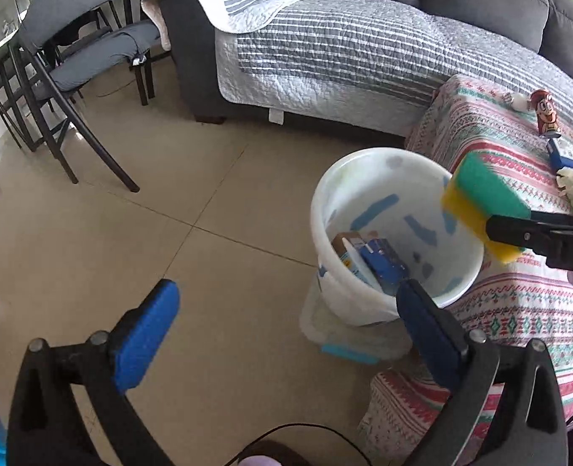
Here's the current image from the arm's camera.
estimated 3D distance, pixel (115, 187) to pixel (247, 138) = 47 cm
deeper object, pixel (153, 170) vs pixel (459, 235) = pixel (153, 170)
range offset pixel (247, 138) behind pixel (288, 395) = 36 cm
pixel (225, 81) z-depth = 62 cm
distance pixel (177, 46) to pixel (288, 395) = 92 cm
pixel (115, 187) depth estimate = 71 cm
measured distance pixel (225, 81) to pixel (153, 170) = 36 cm
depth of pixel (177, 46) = 57 cm
